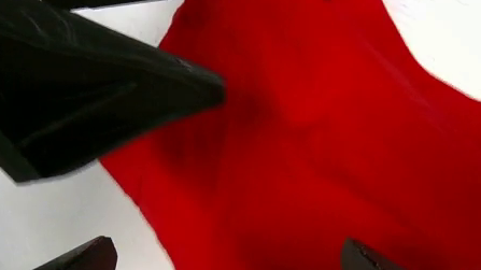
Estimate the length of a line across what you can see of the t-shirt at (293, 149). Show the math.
Physical span ≈ 19.4 cm
Opposite edges: (159, 241), (418, 64)
Span in the image = √((418 − 159)² + (241 − 64)²) = 314 px
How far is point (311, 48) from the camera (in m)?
0.23
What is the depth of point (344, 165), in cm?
22.0
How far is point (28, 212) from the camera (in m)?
0.42
